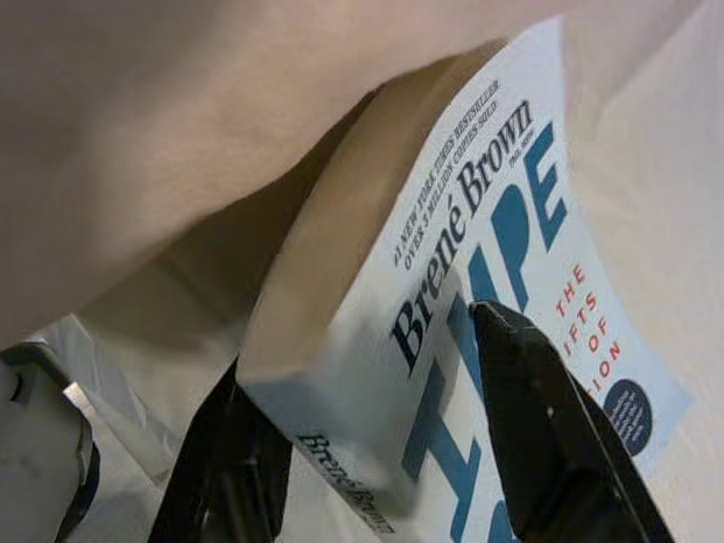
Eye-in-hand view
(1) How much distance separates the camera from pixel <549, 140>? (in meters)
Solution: The depth is 0.136 meters.
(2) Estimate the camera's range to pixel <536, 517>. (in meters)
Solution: Depth: 0.072 meters.
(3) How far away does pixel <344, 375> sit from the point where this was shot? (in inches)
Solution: About 2.8 inches from the camera.
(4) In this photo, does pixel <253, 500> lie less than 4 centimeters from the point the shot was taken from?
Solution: nope
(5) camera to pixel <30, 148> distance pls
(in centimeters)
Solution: It's 7.3 centimeters away.
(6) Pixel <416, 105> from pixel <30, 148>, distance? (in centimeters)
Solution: Approximately 6.3 centimeters.
